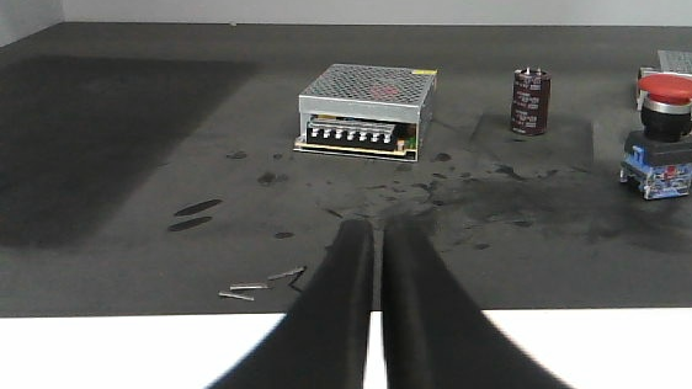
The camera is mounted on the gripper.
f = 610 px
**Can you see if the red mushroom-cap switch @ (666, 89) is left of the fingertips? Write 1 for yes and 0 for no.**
0

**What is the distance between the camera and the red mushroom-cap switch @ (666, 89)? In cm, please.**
39.0 cm

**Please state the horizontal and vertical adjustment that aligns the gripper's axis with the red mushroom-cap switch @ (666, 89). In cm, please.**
right by 18.7 cm, down by 6.2 cm

